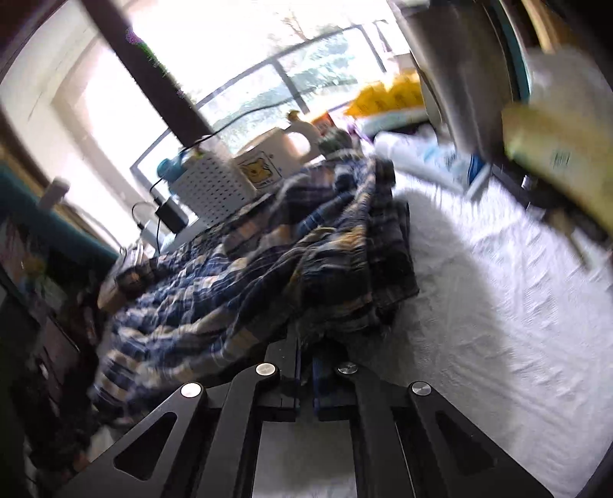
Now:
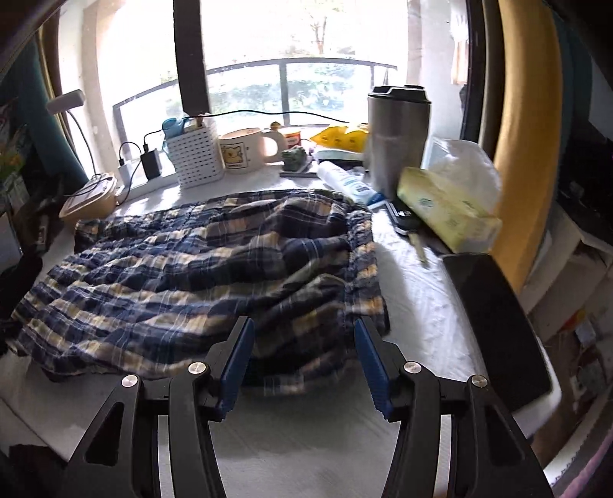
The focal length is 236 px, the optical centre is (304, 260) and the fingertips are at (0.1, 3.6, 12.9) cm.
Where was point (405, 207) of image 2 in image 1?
[525, 173]
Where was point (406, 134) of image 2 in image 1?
[474, 56]
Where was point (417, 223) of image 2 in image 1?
[553, 193]
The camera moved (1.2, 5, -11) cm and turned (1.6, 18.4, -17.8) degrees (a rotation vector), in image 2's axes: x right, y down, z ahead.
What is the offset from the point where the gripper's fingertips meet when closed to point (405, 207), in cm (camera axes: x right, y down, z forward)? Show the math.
Match in image 1: (525, 173)
Lens distortion: large, but it mostly cancels out here
With the camera's turn undone = (525, 173) rotated by (-1.6, -18.4, 17.8) degrees = (423, 244)
Shift in y = 244 − 207 = 37 px
Pixels from centre = 244 − 260 = -16 px
Depth = (focal length × move down − pixels from centre × move ahead) / shift = (236 × 5 − (-16) × (-11)) / 37 = (1180 − 176) / 37 = 1004 / 37 = 27.1 cm
Right of the camera ≈ 12.6 cm
Down from the camera ≈ -6.6 cm
From the fingertips = (right, down, depth) − fingertips = (12.6, -6.6, 27.1) − (0.1, 3.6, 12.9) = (12.5, -10.2, 14.2) cm
If I closed now, would that point be between the fingertips? no
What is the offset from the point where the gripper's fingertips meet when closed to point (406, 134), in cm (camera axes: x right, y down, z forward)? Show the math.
Match in image 1: (474, 56)
Lens distortion: too large to triangulate
Depth ≈ 24.0 cm
Right of the camera ≈ 12.5 cm
Down from the camera ≈ -15.5 cm
From the fingertips = (right, down, depth) − fingertips = (12.5, -15.5, 24.0) − (0.1, 3.6, 12.9) = (12.4, -19.1, 11.1) cm
If I closed now, would that point be between the fingertips? no
